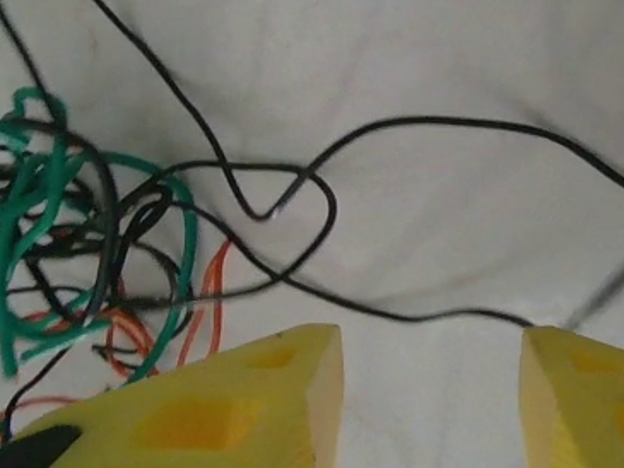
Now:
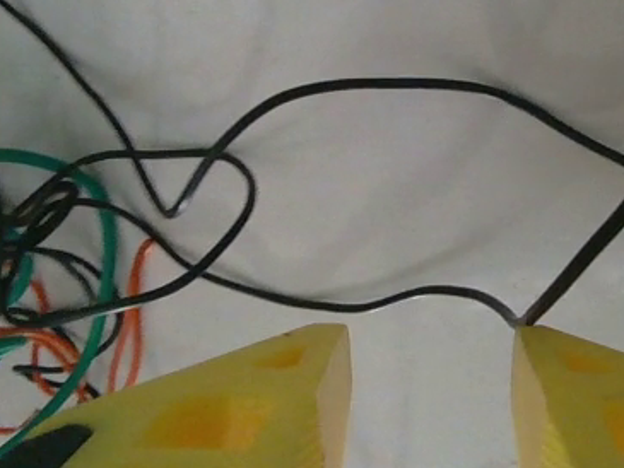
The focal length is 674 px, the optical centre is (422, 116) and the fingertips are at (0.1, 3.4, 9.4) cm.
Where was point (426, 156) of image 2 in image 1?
[484, 187]
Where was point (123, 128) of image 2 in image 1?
[217, 142]
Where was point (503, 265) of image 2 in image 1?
[546, 289]
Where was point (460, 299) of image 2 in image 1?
[505, 316]
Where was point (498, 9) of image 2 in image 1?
[558, 64]
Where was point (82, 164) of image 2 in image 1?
[176, 170]
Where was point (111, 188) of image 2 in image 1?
[197, 193]
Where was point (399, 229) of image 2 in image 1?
[455, 250]
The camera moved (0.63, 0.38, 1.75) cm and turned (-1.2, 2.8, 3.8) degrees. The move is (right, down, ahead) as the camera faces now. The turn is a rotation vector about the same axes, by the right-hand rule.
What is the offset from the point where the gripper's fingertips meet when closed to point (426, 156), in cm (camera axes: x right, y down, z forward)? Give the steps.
Match in image 1: (484, 187)
Lens distortion: small
Without the rotation = (484, 187) rotated by (1.2, -2.8, -3.8) degrees = (455, 169)
Parallax in x = 455 - 426 = 29 px
Pixels from centre = 455 - 422 = 33 px
Depth = (focal length * move right - pixels from centre * move ahead) / parallax = (674 * 0.63 - 33 * 1.75) / 29 = (424.62 - 57.75) / 29 = 366.87 / 29 = 12.7 cm
Right of the camera = (x - centre x) * depth / focal length = (426 - 422) * 12.7 / 674 = 0.1 cm
Down from the camera = (y - centre y) * depth / focal length = (156 - 116) * 12.7 / 674 = 0.8 cm
Offset = (right, down, depth) - fingertips = (0.1, 0.8, 12.7) - (0.1, 3.4, 9.4) = (0.0, -2.6, 3.3) cm
Between the fingers? no
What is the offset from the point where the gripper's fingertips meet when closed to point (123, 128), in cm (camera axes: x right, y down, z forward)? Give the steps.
Match in image 1: (217, 142)
Lens distortion: small
Without the rotation = (217, 142) rotated by (1.2, -2.8, -3.8) degrees = (182, 143)
Parallax in x = 182 - 123 = 59 px
Pixels from centre = 182 - 422 = -240 px
Depth = (focal length * move right - pixels from centre * move ahead) / parallax = (674 * 0.63 - (-240) * 1.75) / 59 = (424.62 - (-420)) / 59 = 844.62 / 59 = 14.3 cm
Right of the camera = (x - centre x) * depth / focal length = (123 - 422) * 14.3 / 674 = -6.3 cm
Down from the camera = (y - centre y) * depth / focal length = (128 - 116) * 14.3 / 674 = 0.3 cm
Offset = (right, down, depth) - fingertips = (-6.3, 0.3, 14.3) - (0.1, 3.4, 9.4) = (-6.4, -3.1, 4.9) cm
Between the fingers? no
